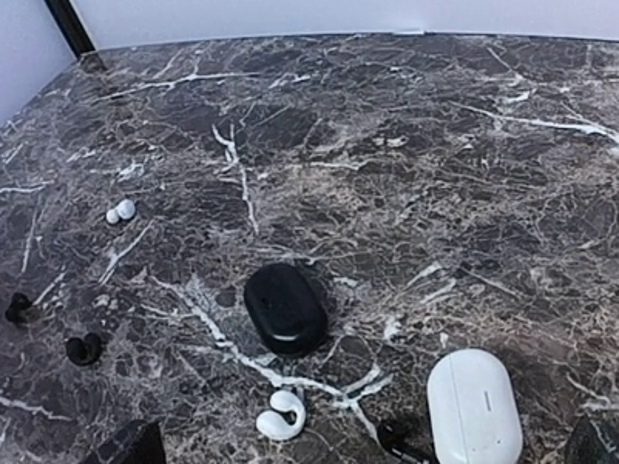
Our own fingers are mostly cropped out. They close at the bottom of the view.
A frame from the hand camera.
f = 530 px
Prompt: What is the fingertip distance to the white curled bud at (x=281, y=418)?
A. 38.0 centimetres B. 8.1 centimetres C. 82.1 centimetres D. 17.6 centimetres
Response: D

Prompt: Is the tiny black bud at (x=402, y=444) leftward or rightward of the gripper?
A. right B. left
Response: A

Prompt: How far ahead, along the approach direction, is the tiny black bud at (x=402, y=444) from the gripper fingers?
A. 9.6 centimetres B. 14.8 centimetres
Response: A

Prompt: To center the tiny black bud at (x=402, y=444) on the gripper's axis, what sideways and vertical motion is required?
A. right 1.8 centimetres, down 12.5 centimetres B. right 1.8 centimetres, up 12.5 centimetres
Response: A

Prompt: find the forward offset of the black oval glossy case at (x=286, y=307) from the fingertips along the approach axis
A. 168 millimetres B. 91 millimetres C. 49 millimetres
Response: A

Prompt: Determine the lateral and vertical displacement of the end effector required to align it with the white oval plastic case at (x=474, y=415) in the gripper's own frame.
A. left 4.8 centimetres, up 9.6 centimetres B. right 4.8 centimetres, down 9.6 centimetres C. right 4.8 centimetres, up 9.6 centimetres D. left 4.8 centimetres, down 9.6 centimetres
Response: B

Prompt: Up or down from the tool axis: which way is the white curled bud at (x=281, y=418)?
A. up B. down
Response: B

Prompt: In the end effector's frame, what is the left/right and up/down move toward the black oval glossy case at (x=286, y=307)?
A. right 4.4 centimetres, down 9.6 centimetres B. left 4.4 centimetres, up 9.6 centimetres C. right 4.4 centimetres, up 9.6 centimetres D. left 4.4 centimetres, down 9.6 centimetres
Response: D

